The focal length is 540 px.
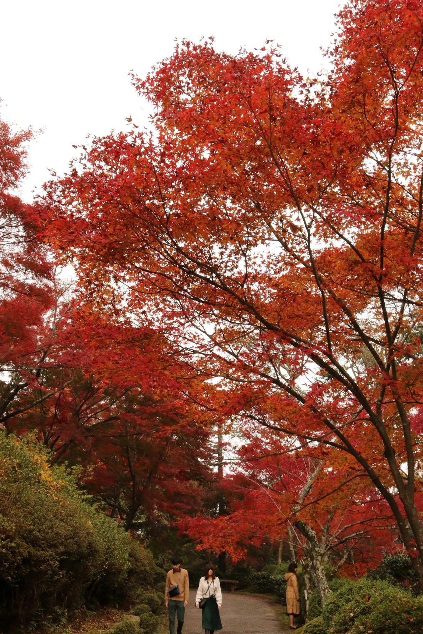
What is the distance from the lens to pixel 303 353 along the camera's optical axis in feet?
20.2

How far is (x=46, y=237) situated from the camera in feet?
20.2

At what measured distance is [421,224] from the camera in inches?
284

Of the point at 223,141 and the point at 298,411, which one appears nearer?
the point at 223,141

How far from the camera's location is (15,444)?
8.54 meters

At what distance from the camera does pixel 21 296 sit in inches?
464

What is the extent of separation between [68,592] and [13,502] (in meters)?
2.78

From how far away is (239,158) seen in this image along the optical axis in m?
5.43

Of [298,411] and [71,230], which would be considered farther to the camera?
[298,411]

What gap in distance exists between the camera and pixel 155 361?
645cm

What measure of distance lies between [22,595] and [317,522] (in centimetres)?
530

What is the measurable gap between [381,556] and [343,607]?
8.23m

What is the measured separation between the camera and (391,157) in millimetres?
6268

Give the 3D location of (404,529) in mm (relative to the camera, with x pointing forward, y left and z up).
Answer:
(6128, -2119, -2338)

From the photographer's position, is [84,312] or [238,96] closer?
[238,96]

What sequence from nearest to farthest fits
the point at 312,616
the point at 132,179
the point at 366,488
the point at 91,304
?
the point at 132,179 → the point at 91,304 → the point at 366,488 → the point at 312,616

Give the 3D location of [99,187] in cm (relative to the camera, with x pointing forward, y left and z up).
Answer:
(534, 111, 129)

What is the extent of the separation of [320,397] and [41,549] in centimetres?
392

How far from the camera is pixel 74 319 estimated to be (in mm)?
7044

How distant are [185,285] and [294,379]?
2.59 metres

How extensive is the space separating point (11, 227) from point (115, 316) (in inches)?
209

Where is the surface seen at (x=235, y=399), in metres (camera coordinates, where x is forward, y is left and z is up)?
(6.36, -0.28, -0.96)

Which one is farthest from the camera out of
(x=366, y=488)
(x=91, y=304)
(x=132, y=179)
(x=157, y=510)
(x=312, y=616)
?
(x=157, y=510)
